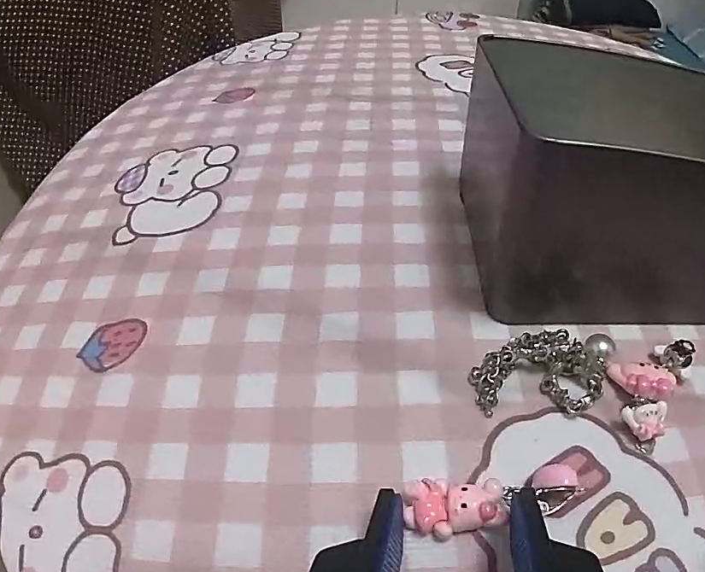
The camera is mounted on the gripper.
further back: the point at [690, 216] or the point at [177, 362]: the point at [177, 362]
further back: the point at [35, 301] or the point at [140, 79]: the point at [140, 79]
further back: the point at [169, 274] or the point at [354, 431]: the point at [169, 274]
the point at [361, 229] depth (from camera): 209 mm
